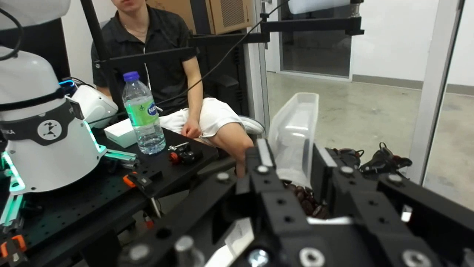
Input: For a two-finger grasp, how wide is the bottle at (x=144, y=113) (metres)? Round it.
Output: 0.07 m.
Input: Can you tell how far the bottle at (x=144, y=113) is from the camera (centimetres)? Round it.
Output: 67 cm.
